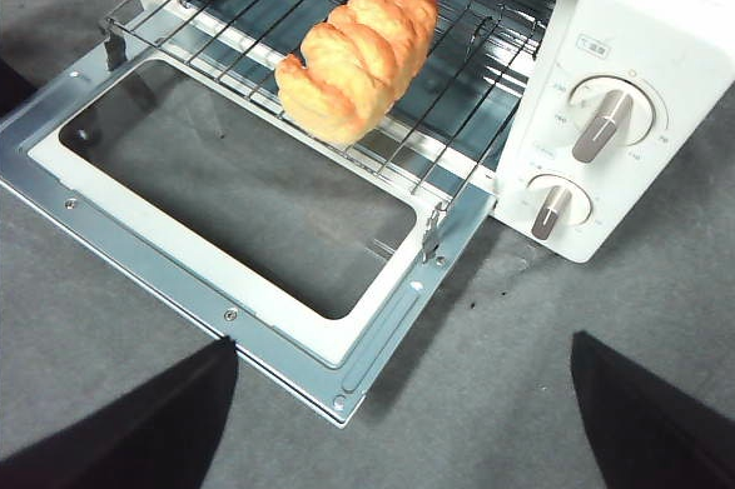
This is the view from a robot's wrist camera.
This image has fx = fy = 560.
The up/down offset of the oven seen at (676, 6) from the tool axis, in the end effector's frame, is 69 mm up.
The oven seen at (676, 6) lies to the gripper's right.
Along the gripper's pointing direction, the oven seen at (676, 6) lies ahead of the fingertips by 114 mm.
